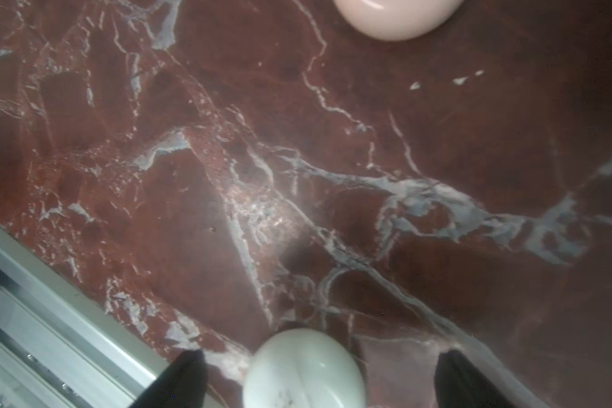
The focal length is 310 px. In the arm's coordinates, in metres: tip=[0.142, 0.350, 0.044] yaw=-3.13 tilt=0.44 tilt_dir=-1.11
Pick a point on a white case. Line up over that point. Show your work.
White case: pixel (305, 396)
Going straight down, the gripper lands at: (336, 312)
Offset right in the image ≈ -0.008 m
Offset up in the image ≈ -0.023 m
Image right, in the arm's axes = (cos(yaw), sin(yaw)) = (cos(-3.13), sin(-3.13)) = (-1.000, -0.012)
Image up, in the arm's axes = (-sin(yaw), cos(yaw)) = (0.012, -1.000)
Move = offset right × image right + offset up × image up = -0.008 × (-1.000, -0.012) + (-0.023) × (0.012, -1.000) = (0.008, 0.023) m
New position = tip + move = (0.142, 0.350) + (0.008, 0.023) = (0.150, 0.373) m
Length of the move = √(0.008² + 0.023²) = 0.024 m
Lined up before moving (within 0.02 m)? 0.024 ≥ 0.02, so no
